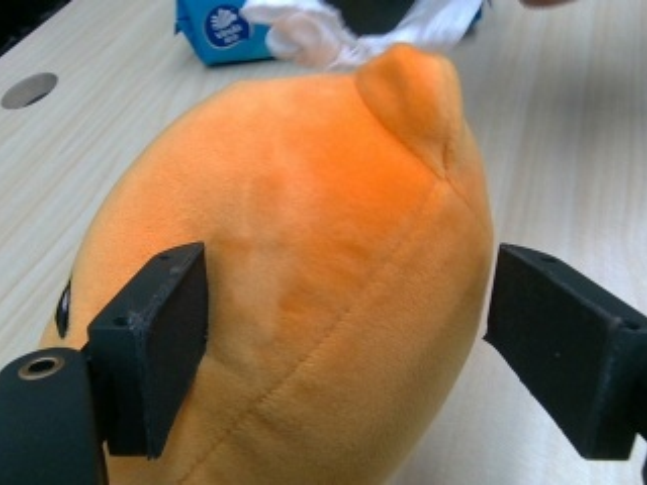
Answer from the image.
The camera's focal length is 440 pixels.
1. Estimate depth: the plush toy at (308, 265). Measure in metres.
0.088 metres
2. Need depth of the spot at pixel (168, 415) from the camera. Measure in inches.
2.9 inches
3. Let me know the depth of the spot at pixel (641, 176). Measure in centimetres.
21.2 centimetres
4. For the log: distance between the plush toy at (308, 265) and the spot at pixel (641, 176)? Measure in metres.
0.201 metres
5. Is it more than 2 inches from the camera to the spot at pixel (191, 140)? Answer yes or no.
yes
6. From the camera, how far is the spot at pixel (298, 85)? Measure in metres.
0.102 metres
